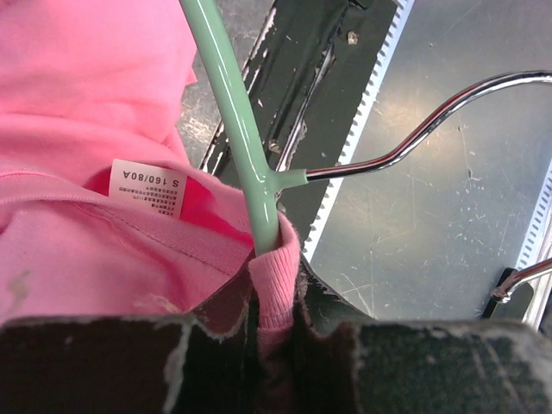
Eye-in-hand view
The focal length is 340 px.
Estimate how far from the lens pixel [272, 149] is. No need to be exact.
0.29 metres.
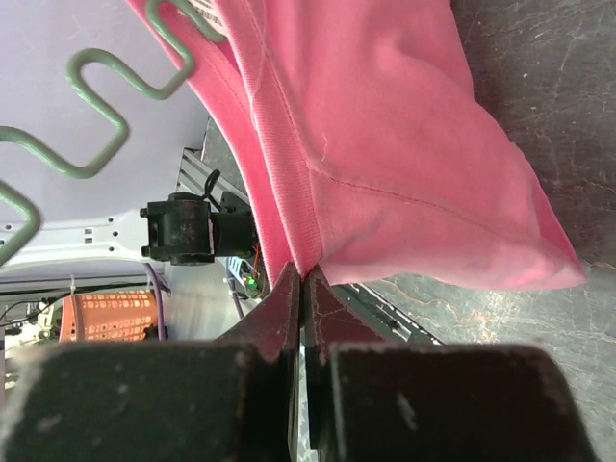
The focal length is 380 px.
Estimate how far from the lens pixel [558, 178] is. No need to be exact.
0.26 metres.
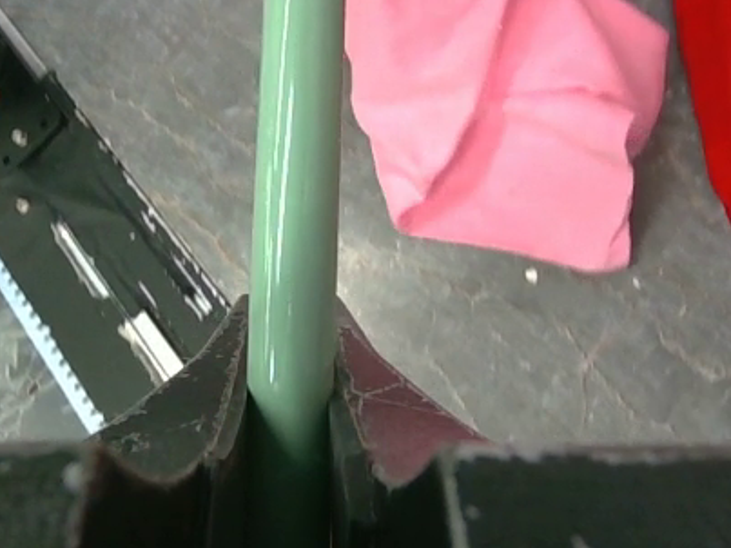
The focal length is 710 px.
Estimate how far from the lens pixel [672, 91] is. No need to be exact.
0.42 metres.
